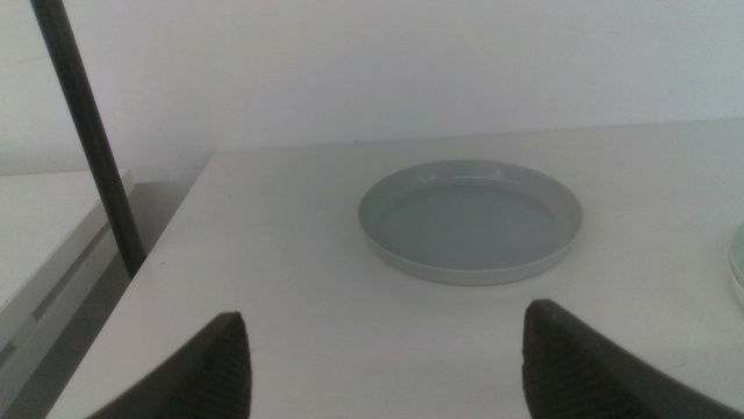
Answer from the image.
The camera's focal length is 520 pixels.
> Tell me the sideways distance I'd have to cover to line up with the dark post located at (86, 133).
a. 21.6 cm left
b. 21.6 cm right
a.
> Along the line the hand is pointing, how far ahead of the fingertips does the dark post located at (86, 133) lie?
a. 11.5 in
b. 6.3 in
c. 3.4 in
a.
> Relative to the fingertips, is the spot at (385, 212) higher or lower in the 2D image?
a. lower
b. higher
b.
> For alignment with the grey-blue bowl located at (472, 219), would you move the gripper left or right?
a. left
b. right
b.
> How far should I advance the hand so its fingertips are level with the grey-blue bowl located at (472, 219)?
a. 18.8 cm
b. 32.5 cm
b.
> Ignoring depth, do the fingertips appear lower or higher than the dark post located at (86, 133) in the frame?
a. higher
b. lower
b.
